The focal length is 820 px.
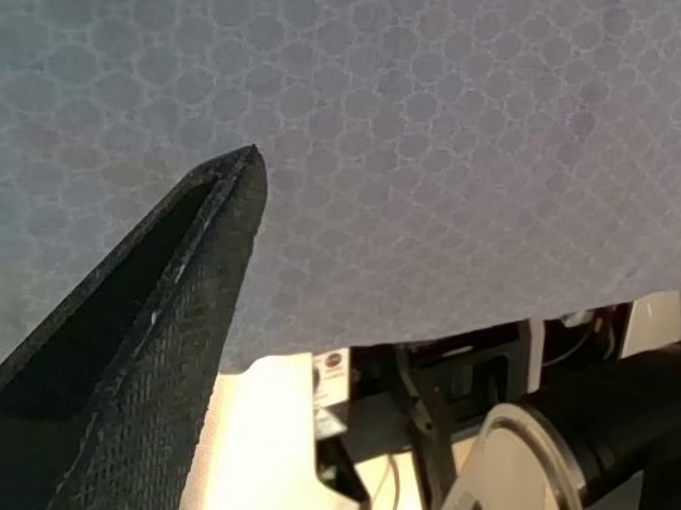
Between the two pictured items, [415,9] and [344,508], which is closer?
[415,9]

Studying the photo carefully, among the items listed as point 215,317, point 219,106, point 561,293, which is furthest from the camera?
point 561,293

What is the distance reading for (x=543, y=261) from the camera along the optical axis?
23.0 cm

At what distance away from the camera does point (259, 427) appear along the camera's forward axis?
60.6 cm

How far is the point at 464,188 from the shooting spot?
0.20m

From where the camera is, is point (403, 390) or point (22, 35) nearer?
point (22, 35)

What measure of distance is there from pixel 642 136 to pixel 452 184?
5.8 centimetres

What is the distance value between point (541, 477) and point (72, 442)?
44.7cm

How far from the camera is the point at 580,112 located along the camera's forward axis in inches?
7.77

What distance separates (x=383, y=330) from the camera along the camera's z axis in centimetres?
22.6

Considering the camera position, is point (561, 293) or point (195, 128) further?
point (561, 293)

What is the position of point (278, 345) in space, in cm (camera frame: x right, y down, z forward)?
(-1.5, 2.3, 21.7)

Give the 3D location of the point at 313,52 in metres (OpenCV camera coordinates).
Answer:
(-0.005, -0.039, 0.162)

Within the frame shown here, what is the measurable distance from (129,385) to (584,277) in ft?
0.61

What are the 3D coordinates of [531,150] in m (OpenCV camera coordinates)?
(0.047, -0.026, 0.199)

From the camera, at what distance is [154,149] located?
16.2 cm

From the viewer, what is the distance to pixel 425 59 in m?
0.17

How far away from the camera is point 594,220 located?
227 mm

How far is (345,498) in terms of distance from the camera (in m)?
0.73

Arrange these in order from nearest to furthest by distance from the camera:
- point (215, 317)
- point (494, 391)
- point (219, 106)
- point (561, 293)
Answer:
point (215, 317) < point (219, 106) < point (561, 293) < point (494, 391)

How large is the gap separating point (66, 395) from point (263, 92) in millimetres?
92
